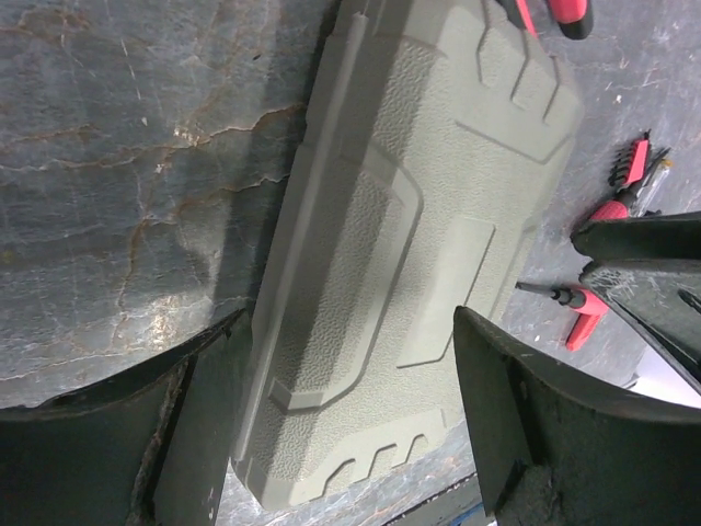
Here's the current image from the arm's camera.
Measure how far the screwdriver @ (581, 300) is from the gripper's fingertips. Tell me briefly.
Answer: The fingertips are 29.8 centimetres from the screwdriver @ (581, 300).
